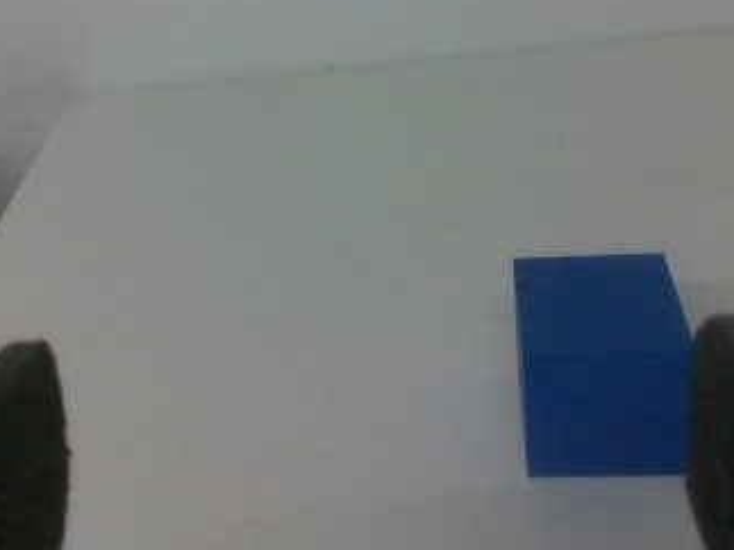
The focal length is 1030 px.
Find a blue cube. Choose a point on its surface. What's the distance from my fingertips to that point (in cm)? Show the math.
Where the fingertips would meet: pixel (395, 393), depth ≈ 11.9 cm
Blue cube: pixel (603, 362), depth ≈ 30.5 cm
Ahead = object depth − fingertip depth = 30.5 − 11.9 = 18.6 cm
Right of the fingertips ≈ 6.7 cm
Down from the fingertips ≈ 3.6 cm
Straight-line distance = √(ahead² + right² + down²) = √(18.6² + 6.7² + 3.6²) = 20.1 cm
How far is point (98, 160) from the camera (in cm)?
58.7
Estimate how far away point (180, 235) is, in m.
0.502
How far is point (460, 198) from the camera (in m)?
0.497
